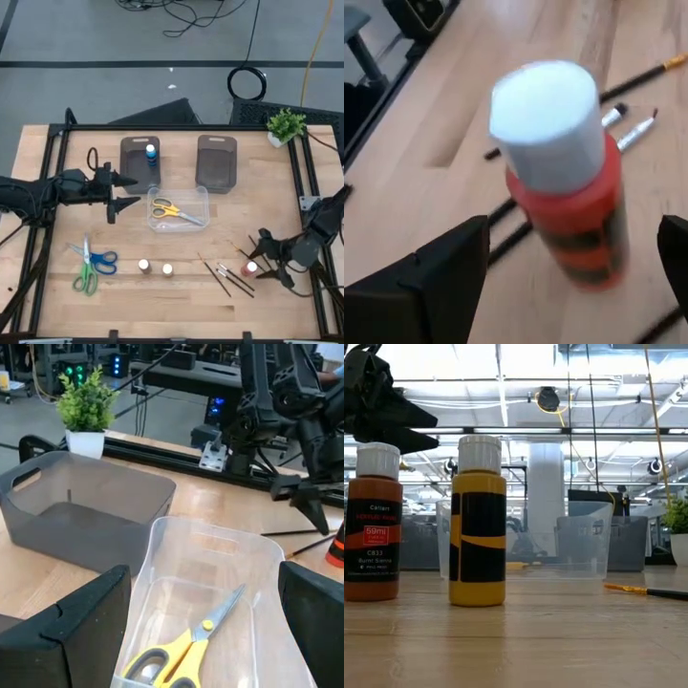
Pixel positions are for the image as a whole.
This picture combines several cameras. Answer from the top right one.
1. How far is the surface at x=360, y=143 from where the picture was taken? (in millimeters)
About 277 mm
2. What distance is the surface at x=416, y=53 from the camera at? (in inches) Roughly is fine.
About 13 in
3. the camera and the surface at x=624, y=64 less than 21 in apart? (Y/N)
Y
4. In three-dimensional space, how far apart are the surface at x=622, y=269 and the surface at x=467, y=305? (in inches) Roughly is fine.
About 3 in
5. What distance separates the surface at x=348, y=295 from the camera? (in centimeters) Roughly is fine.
About 4 cm
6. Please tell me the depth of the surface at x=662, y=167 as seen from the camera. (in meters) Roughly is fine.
About 0.16 m
